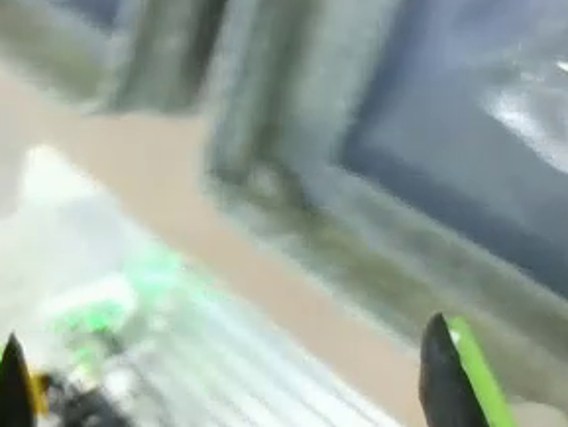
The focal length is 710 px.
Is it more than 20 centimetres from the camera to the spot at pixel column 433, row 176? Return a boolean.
True
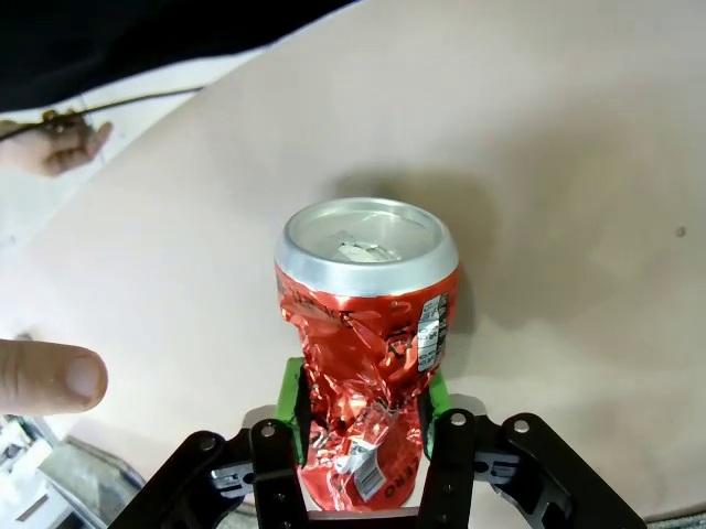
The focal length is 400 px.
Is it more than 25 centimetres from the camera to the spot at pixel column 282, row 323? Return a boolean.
False
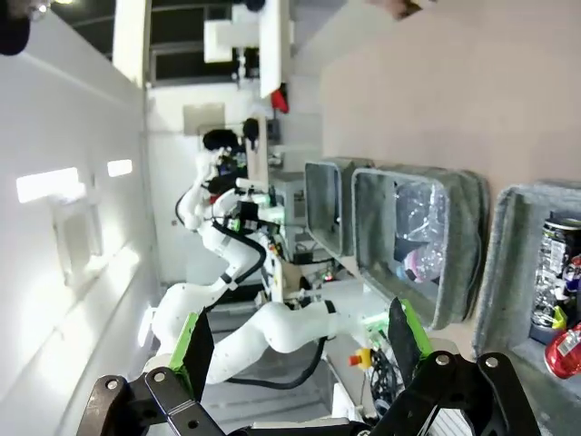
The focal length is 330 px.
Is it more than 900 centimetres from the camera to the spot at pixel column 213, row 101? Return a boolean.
False
